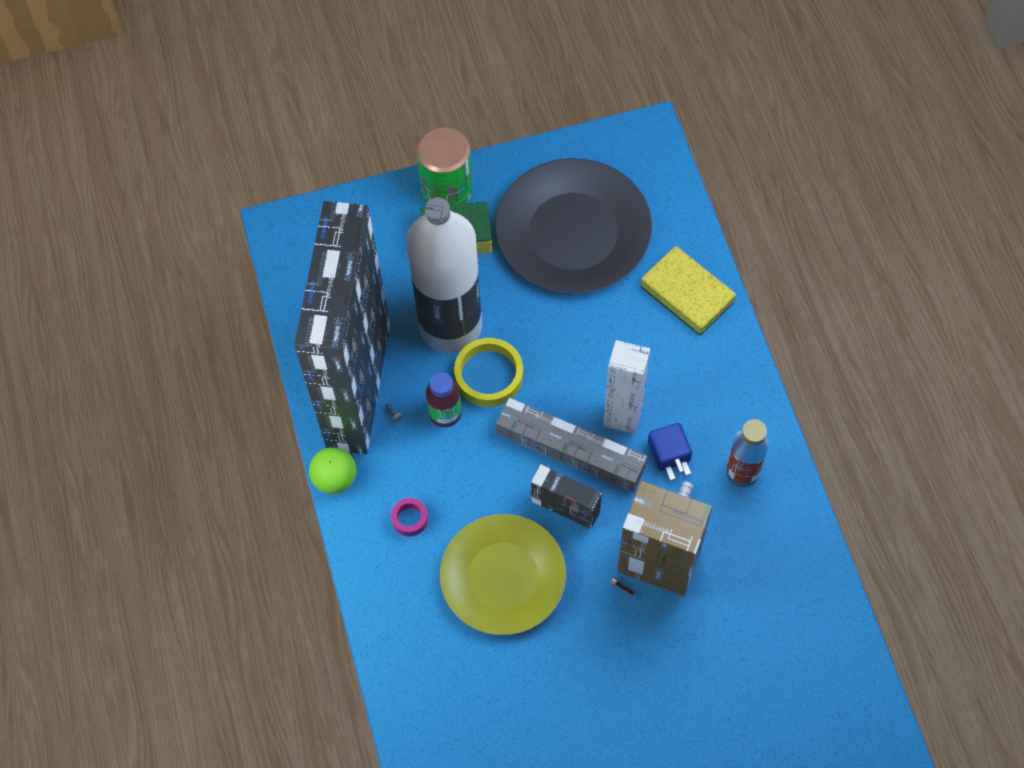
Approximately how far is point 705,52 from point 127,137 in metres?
1.166

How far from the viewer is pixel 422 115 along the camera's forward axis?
3264 mm

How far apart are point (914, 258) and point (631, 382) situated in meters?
1.227

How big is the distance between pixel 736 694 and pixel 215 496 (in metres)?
1.203

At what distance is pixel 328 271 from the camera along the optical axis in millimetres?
1960

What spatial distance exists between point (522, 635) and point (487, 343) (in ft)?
1.336

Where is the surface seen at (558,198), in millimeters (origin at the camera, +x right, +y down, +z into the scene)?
(67, -267, 2365)

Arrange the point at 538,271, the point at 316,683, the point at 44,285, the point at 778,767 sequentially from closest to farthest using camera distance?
the point at 778,767 < the point at 538,271 < the point at 316,683 < the point at 44,285

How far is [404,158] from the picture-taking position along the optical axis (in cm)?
322.3

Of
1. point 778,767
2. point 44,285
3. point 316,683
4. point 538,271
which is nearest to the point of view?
point 778,767

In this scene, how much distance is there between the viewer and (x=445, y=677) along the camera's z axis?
2.076 m

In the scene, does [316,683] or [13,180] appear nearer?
[316,683]

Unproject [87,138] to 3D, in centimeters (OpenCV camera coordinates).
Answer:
(-84.0, -48.6, 325.5)

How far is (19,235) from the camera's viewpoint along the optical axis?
10.380ft

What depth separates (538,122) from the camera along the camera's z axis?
3253 mm

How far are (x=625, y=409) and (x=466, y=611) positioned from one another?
0.333m

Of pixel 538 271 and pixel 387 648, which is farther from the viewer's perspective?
pixel 538 271

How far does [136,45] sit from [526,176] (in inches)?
51.96

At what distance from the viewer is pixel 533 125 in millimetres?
3250

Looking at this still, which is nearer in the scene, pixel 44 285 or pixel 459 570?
pixel 459 570

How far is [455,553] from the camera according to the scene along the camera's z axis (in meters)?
2.132

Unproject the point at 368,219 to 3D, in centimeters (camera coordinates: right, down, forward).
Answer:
(-17.6, -20.1, 201.2)

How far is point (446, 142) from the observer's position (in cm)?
228.3
